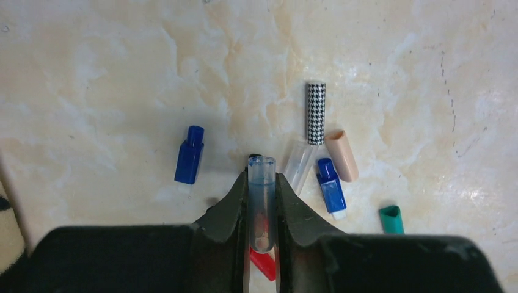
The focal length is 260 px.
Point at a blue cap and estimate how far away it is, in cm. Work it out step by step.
Pixel: (326, 176)
Edges: (321, 158), (338, 211)
Size in pixels = sqrt((338 - 321)**2 + (211 - 158)**2) = 56 px
Actual size ~ 3.5 cm
Depth = focal length * actual size / size in pixels = 260 * 3.5 / 56 = 16.2 cm
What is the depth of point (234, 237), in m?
0.065
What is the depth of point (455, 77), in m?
0.148
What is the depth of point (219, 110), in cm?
15.4
